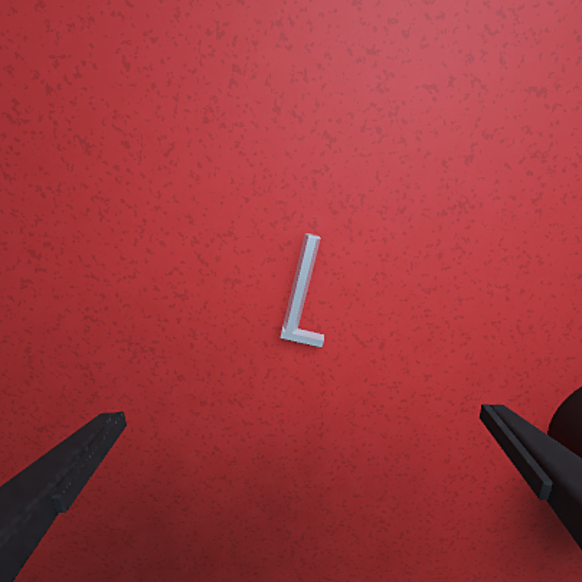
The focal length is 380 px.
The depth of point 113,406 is 220 mm.
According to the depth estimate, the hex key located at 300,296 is 188 mm from the camera.
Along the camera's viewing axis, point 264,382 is 211 mm out.
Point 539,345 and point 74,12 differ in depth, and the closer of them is point 74,12.
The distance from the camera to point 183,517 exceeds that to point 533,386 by 39 mm.
